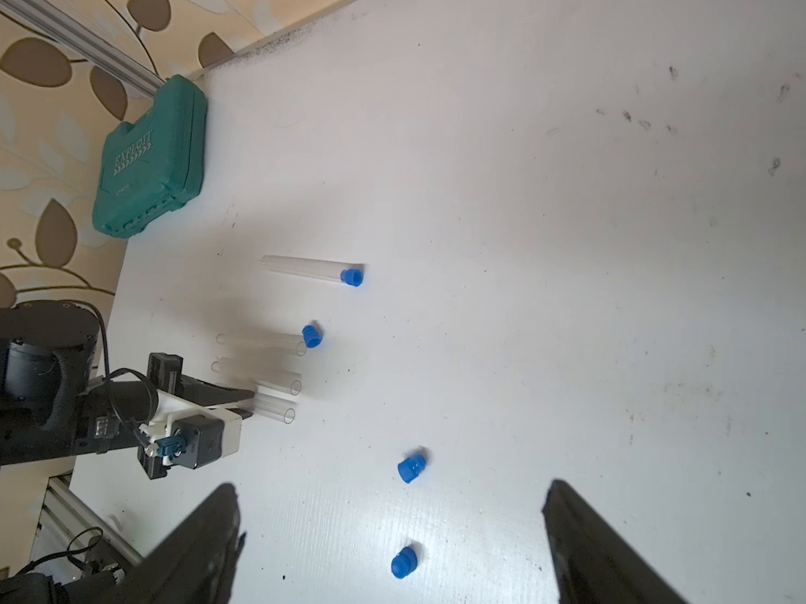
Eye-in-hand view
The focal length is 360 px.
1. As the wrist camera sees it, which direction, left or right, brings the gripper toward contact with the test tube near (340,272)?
Left.
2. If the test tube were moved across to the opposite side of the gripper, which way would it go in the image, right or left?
Right.
